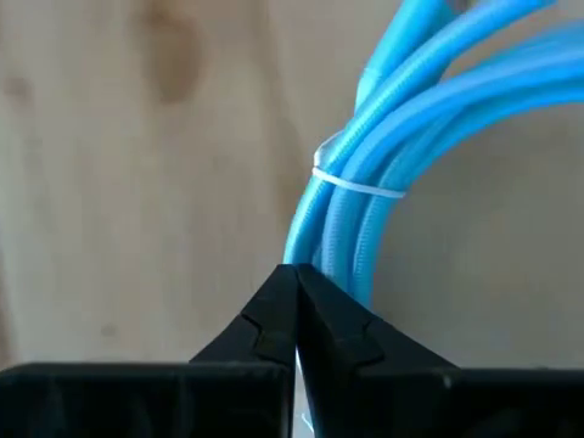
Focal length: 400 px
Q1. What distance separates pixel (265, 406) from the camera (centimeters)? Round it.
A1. 3 cm

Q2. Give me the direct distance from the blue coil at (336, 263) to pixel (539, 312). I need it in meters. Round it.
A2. 0.07 m

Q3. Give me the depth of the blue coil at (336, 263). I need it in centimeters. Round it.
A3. 10 cm

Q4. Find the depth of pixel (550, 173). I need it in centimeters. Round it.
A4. 12 cm

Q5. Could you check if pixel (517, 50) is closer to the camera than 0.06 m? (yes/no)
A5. no

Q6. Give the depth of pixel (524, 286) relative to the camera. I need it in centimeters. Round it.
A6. 12 cm

